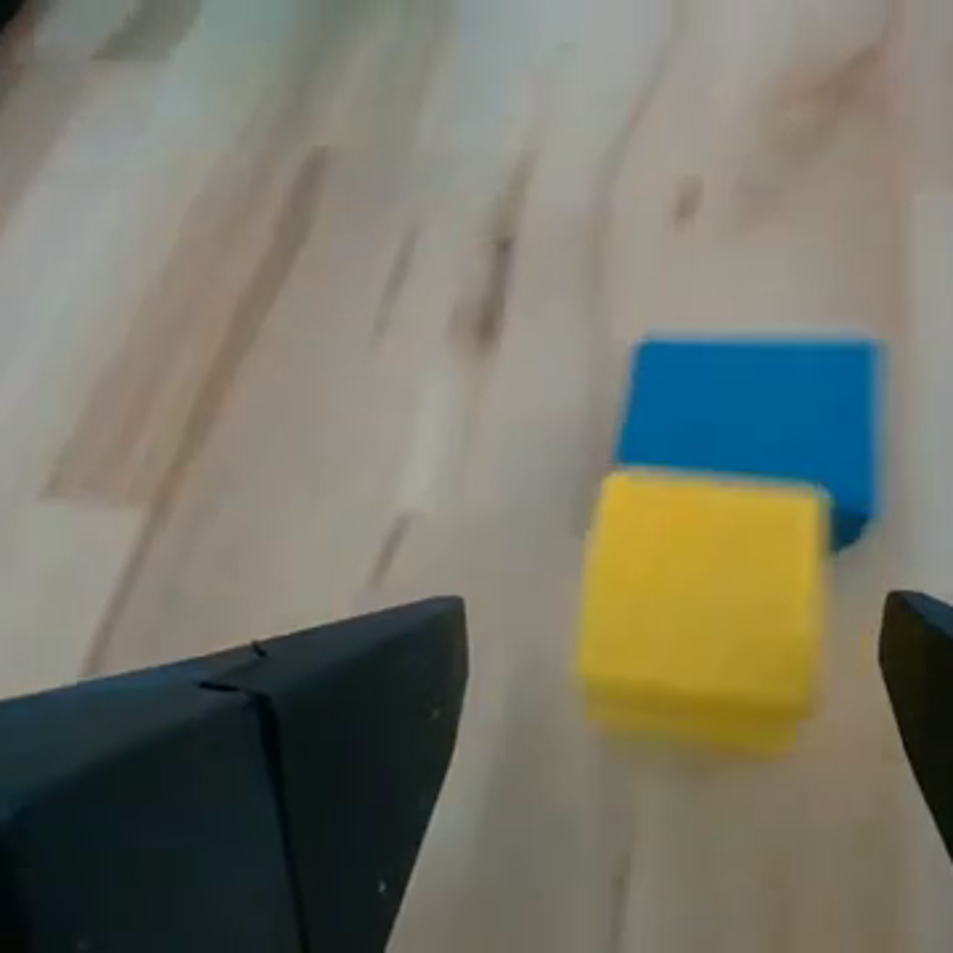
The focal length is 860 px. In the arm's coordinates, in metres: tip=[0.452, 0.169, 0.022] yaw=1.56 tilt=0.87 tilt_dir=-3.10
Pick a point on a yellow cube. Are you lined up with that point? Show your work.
Yellow cube: at (705, 607)
Spot straight below the gripper: (672, 635)
Error right in the image ≈ 0.004 m
Error up in the image ≈ 0.002 m
Image right, in the arm's axes = (cos(yaw), sin(yaw)) = (cos(1.56), sin(1.56)) = (0.011, 1.000)
Image up, in the arm's axes = (-sin(yaw), cos(yaw)) = (-1.000, 0.011)
Move = error right · image right + error up · image up = 0.004 · (0.011, 1.000) + 0.002 · (-1.000, 0.011) = (-0.002, 0.004) m
New position = tip + move = (0.452, 0.169) + (-0.002, 0.004) = (0.450, 0.173) m
Distance to move = √((-0.002)² + 0.004²) = 0.004 m
Lined up (within 0.02 m)? 0.004 < 0.02, so yes
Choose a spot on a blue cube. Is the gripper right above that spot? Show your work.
Blue cube: at (758, 432)
Spot straight below the gripper: (672, 635)
Error right in the image ≈ 0.015 m
Error up in the image ≈ 0.032 m
Image right, in the arm's axes = (cos(yaw), sin(yaw)) = (cos(1.56), sin(1.56)) = (0.011, 1.000)
Image up, in the arm's axes = (-sin(yaw), cos(yaw)) = (-1.000, 0.011)
Move = error right · image right + error up · image up = 0.015 · (0.011, 1.000) + 0.032 · (-1.000, 0.011) = (-0.032, 0.015) m
New position = tip + move = (0.452, 0.169) + (-0.032, 0.015) = (0.420, 0.184) m
Distance to move = √((-0.032)² + 0.015²) = 0.035 m
Lined up (within 0.02 m)? 0.035 ≥ 0.02, so no
